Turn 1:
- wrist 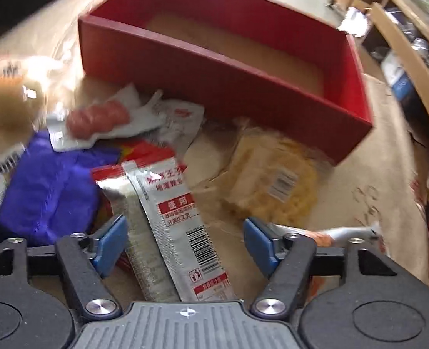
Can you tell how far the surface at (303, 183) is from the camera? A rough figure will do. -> 0.22 m
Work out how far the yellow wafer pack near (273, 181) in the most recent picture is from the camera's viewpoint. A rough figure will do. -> 0.21 m
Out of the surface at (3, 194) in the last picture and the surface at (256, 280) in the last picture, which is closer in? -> The surface at (3, 194) in the last picture
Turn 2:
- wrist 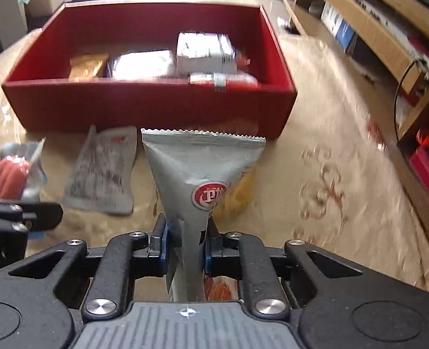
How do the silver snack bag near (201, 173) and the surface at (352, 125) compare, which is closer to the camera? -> The silver snack bag near (201, 173)
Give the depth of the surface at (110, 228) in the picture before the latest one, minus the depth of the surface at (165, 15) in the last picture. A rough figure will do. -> -0.22 m
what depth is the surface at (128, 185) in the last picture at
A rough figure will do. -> 0.25 m
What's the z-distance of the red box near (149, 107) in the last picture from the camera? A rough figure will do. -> 0.24 m
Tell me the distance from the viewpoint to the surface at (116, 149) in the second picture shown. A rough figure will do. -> 0.26 m
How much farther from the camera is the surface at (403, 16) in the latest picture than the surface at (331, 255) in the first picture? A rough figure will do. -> 0.41 m
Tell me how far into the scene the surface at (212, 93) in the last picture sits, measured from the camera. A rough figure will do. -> 0.23 m
